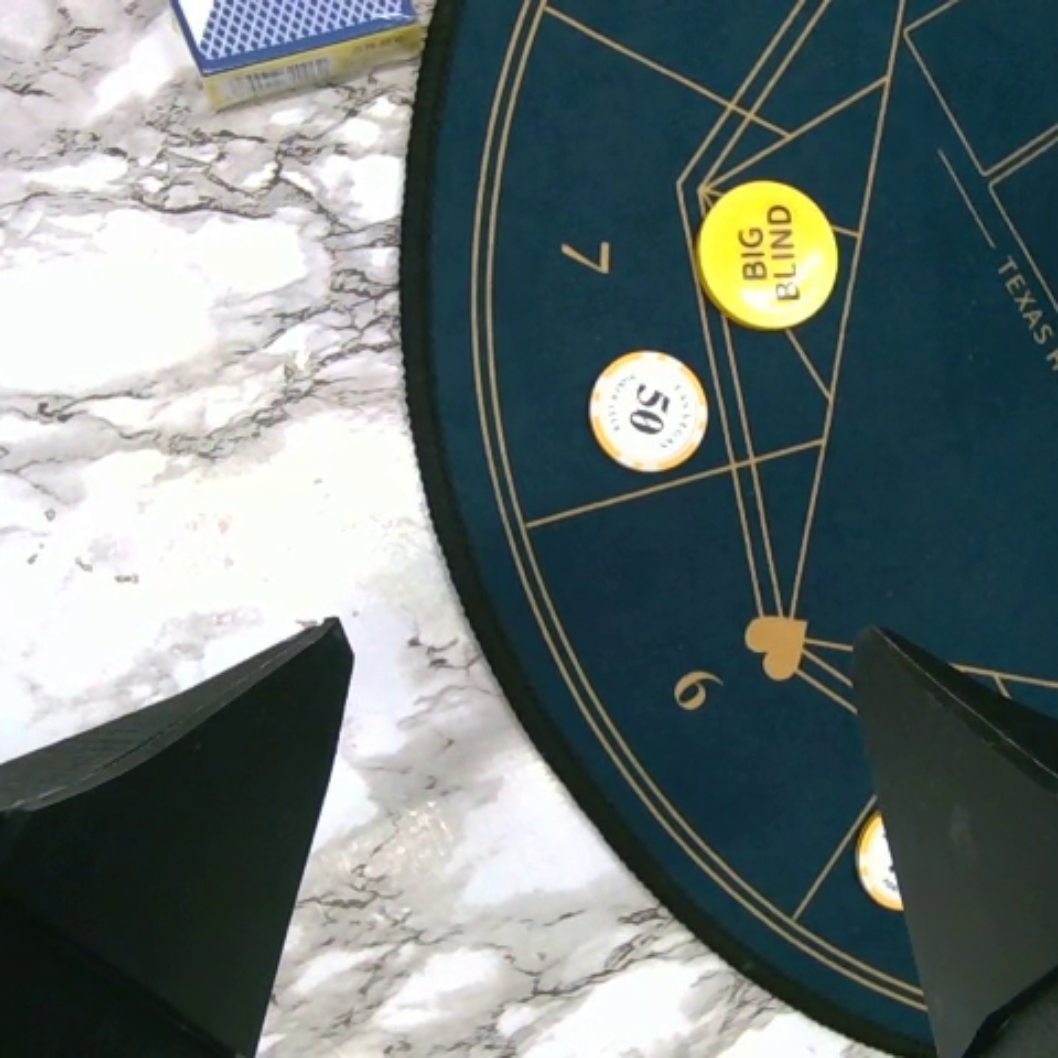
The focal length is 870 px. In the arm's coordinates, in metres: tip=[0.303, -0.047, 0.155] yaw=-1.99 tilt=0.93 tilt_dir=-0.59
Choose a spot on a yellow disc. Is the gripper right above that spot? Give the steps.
Yellow disc: pixel (770, 258)
Spot straight below the gripper: (527, 613)
Error right in the picture ≈ 0.083 m
Error up in the picture ≈ 0.121 m
Picture right, in the arm's axes = (cos(yaw), sin(yaw)) = (cos(-1.99), sin(-1.99)) = (-0.407, -0.913)
Picture up, in the arm's axes = (-sin(yaw), cos(yaw)) = (0.913, -0.407)
Move = error right × picture right + error up × picture up = 0.083 × (-0.407, -0.913) + 0.121 × (0.913, -0.407) = (0.077, -0.125) m
Goal = tip + move = (0.303, -0.047) + (0.077, -0.125) = (0.380, -0.172) m
Distance to move = √(0.077² + (-0.125)²) = 0.147 m
Lined up (within 0.02 m)? 0.147 ≥ 0.02, so no
